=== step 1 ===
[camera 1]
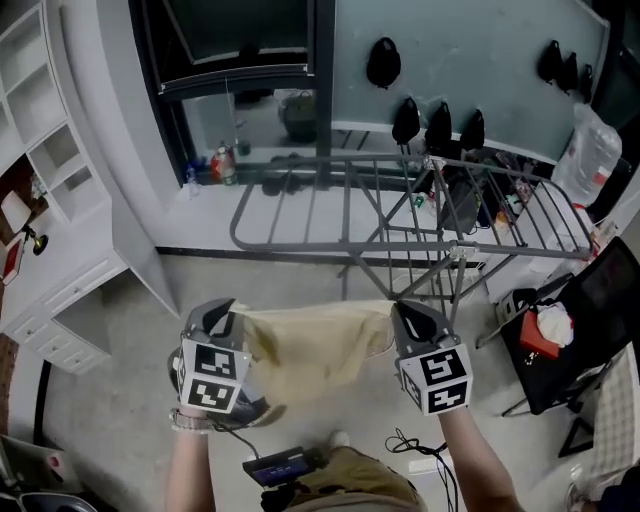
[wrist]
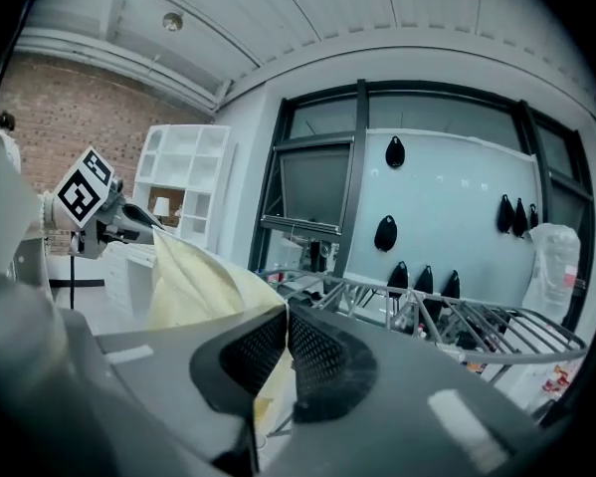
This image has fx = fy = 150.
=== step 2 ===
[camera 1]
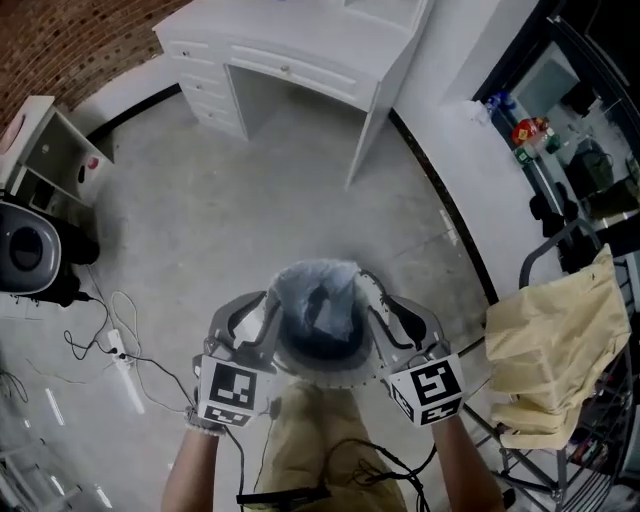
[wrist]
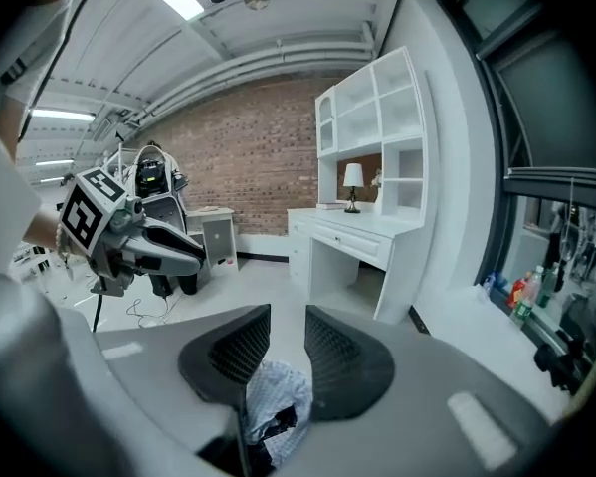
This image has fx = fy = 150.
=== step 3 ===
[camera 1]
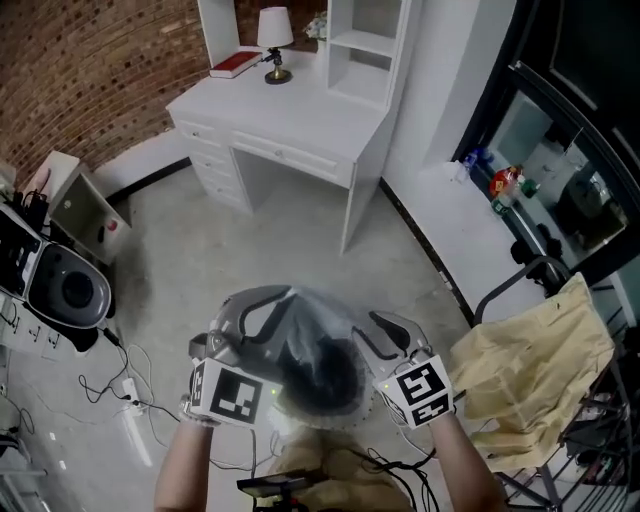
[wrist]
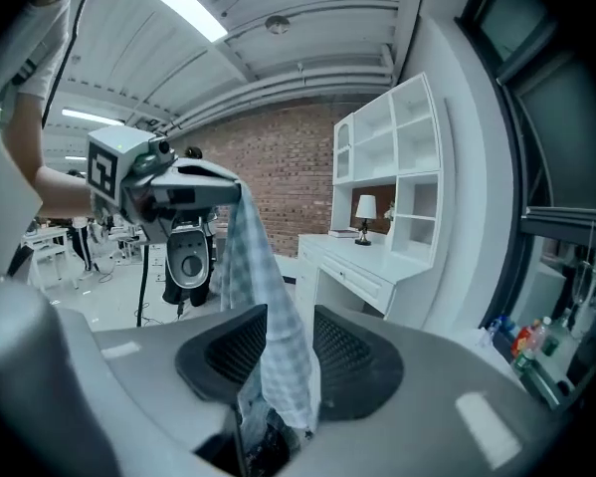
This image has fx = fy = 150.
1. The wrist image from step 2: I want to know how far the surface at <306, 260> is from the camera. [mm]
1144 mm
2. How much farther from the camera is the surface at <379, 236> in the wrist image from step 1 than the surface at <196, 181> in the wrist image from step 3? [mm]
890 mm
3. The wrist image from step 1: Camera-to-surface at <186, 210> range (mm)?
1164 mm
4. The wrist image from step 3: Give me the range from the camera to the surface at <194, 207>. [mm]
145 mm
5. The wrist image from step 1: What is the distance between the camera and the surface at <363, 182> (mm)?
1103 mm
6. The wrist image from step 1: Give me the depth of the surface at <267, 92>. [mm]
1169 mm
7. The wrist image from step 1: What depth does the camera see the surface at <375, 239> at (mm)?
1054 mm
